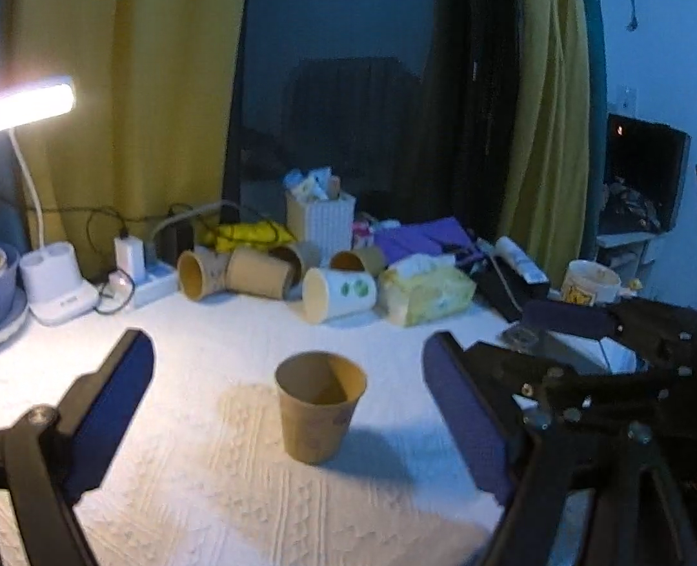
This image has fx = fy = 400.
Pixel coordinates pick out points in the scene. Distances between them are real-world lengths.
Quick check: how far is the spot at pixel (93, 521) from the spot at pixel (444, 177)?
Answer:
Approximately 50.7 in
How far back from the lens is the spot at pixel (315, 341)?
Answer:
Approximately 19.5 in
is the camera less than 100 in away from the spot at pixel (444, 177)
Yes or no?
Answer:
Yes
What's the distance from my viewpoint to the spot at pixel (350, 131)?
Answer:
Approximately 38.7 in
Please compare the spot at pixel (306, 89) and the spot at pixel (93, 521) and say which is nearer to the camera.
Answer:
The spot at pixel (93, 521)
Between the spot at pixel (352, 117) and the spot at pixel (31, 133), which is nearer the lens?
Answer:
The spot at pixel (31, 133)
